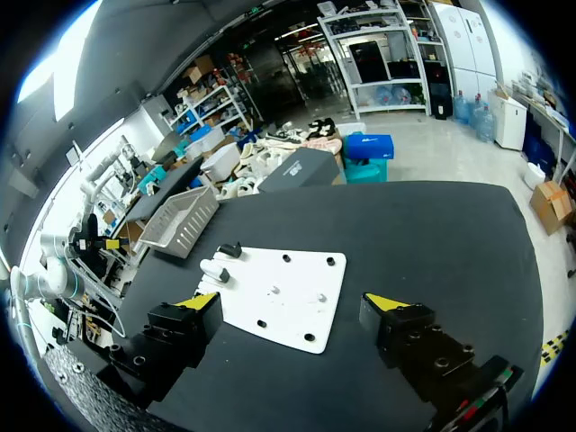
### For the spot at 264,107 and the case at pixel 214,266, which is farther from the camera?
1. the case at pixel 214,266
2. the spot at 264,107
2

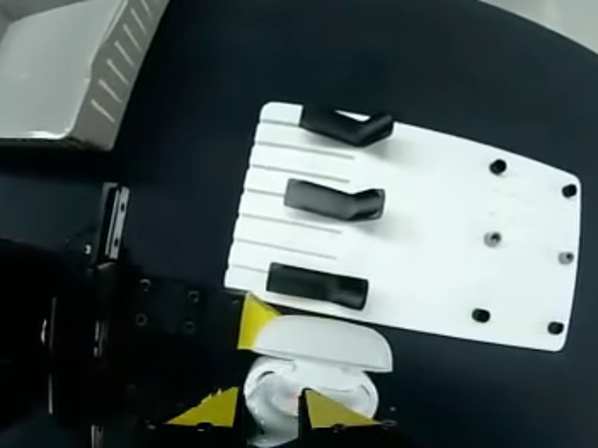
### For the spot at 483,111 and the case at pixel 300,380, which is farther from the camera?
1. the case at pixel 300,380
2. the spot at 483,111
2

